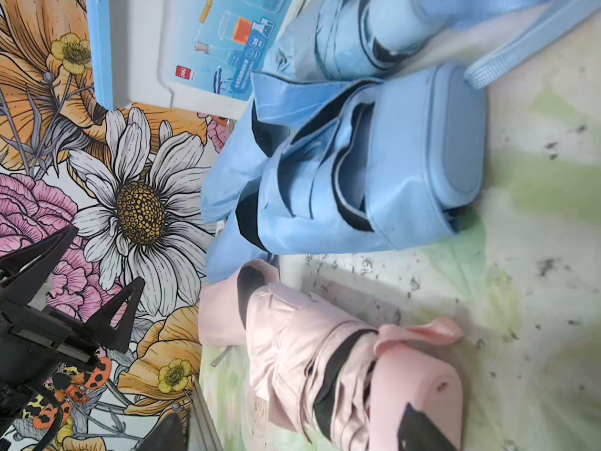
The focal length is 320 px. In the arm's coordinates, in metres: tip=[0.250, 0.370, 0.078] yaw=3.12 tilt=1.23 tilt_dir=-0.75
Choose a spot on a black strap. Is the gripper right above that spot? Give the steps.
Black strap: at (328, 391)
Going straight down, the gripper lands at: (444, 405)
Offset right in the picture ~ -0.034 m
Offset up in the picture ~ 0.001 m
Picture right, in the arm's axes = (cos(yaw), sin(yaw)) = (cos(3.12), sin(3.12)) = (-1.000, 0.022)
Picture up, in the arm's axes = (-sin(yaw), cos(yaw)) = (-0.022, -1.000)
Move = offset right * picture right + offset up * picture up = -0.034 * (-1.000, 0.022) + 0.001 * (-0.022, -1.000) = (0.034, -0.002) m
Goal = tip + move = (0.250, 0.370) + (0.034, -0.002) = (0.284, 0.368) m
Distance to move = sqrt(0.034**2 + (-0.002)**2) = 0.034 m
Lined up (within 0.02 m)? 0.034 >= 0.02, so no
